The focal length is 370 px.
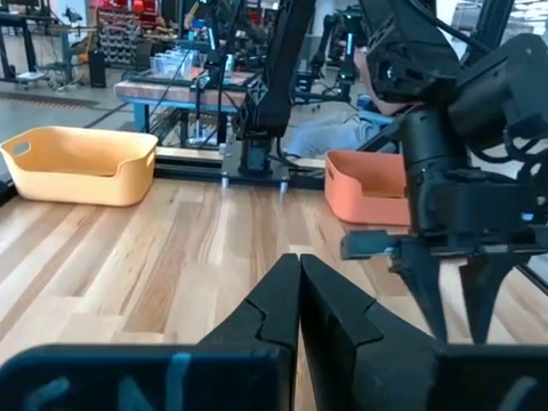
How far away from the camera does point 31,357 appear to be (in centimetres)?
3.4

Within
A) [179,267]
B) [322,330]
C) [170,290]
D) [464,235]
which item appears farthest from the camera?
[179,267]

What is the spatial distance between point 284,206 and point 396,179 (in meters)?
0.22

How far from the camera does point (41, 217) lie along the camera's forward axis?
1.644 ft

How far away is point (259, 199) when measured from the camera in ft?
2.07

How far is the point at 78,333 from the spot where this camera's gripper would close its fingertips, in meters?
0.30

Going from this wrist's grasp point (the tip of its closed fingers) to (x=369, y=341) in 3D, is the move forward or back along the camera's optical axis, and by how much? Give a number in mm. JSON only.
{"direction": "back", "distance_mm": 50}

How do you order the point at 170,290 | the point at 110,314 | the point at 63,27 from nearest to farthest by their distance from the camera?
1. the point at 110,314
2. the point at 170,290
3. the point at 63,27

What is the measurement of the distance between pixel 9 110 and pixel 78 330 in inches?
179.95

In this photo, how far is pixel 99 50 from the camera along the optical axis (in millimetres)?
4393

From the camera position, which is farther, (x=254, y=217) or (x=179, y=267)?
(x=254, y=217)

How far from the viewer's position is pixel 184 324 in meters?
0.35

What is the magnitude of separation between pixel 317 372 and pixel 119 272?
378 millimetres

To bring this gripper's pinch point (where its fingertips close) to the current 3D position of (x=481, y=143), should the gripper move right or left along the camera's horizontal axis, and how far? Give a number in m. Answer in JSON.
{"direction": "right", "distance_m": 0.143}

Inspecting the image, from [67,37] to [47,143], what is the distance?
15.162 feet

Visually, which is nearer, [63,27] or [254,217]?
[254,217]

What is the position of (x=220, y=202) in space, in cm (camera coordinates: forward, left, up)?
(60.2, 8.6, 0.4)

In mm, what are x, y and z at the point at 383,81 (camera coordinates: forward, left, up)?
(286, -84, 96)

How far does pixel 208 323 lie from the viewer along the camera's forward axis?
1.161 feet

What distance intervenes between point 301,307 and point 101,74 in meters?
5.17

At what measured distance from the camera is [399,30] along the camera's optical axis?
0.29m

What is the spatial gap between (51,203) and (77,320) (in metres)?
0.27

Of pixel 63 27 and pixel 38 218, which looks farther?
pixel 63 27

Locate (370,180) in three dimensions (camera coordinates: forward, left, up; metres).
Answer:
(0.671, -0.174, 0.044)

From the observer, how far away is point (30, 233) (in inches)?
18.23

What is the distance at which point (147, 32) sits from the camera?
4434 mm

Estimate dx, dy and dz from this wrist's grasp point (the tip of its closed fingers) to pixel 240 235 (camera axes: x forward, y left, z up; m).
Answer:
(0.403, 0.056, -0.022)
